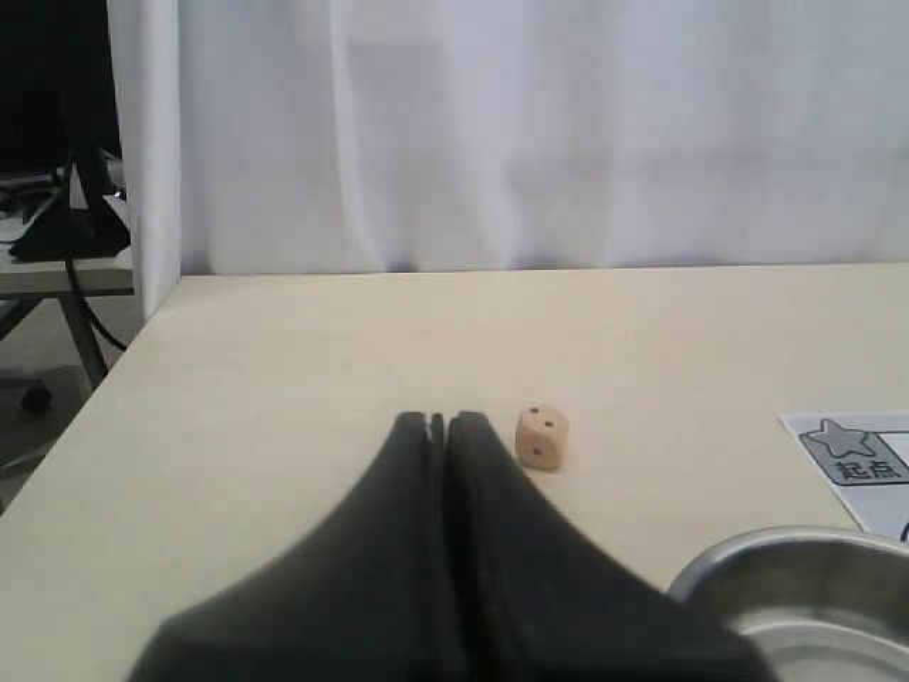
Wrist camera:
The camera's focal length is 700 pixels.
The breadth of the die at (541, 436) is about 1.1 in.
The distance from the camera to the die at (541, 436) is 16.7 in.
